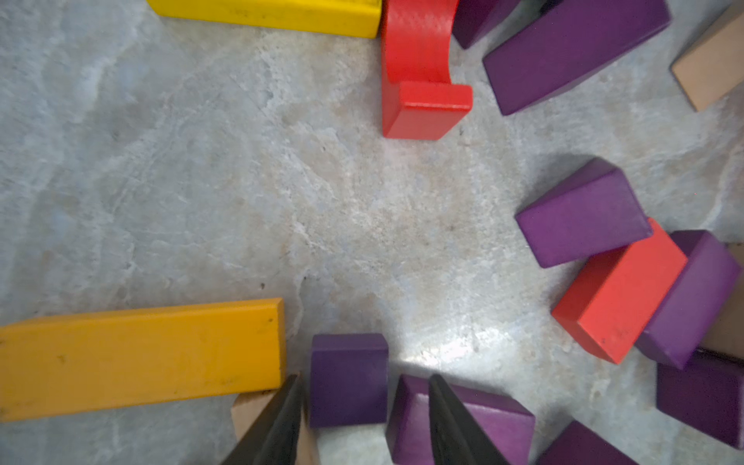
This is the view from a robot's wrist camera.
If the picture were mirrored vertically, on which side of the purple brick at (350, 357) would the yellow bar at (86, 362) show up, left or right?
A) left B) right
A)
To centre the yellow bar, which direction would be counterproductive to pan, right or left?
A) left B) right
B)
